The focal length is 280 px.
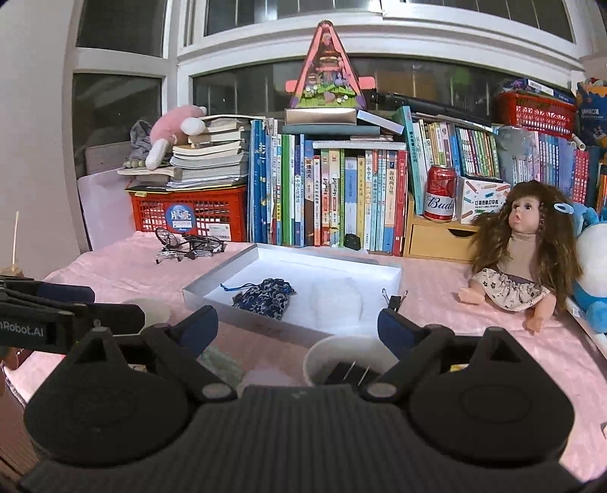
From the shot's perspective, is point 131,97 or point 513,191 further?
point 131,97

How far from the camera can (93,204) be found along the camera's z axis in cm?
60.3

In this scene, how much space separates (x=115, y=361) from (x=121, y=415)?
0.02 m

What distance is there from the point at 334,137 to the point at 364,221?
20.3 cm

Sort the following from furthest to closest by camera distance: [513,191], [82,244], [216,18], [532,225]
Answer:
[216,18]
[82,244]
[513,191]
[532,225]

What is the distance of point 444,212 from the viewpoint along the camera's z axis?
0.53m

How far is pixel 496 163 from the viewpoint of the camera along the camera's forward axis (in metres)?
0.52

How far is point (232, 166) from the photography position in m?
0.60

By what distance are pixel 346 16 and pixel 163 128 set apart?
0.58 m

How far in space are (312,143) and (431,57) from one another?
1.402 feet

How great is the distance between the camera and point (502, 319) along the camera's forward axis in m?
0.35

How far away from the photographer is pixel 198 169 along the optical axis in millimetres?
623

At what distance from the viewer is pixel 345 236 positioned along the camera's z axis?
2.172ft

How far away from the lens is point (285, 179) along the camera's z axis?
63.1 cm

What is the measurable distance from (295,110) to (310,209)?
0.23 m

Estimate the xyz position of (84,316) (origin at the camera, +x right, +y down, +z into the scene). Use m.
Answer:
(-0.116, 0.040, 0.115)

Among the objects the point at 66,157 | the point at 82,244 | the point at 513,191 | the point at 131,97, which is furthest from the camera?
the point at 131,97

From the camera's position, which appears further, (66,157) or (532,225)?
(66,157)

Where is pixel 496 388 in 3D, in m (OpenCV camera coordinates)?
(0.046, 0.035, 0.048)

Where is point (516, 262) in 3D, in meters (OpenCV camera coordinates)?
(0.363, 0.036, 0.375)

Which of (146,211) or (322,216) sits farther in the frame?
(146,211)

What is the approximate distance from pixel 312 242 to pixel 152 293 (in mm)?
379

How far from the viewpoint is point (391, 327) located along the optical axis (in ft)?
0.39
